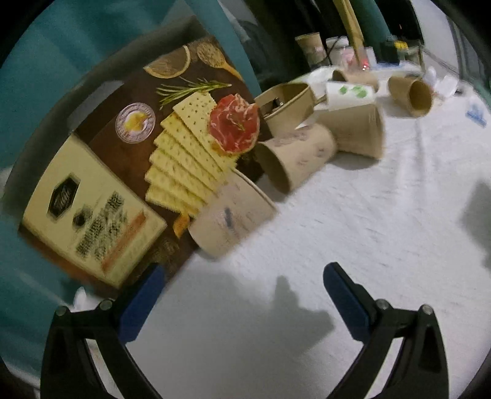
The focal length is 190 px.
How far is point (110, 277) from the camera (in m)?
0.180
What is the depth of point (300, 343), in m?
0.126
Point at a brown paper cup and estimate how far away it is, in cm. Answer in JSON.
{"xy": [288, 158], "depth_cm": 19.1}
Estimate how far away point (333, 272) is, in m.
0.096
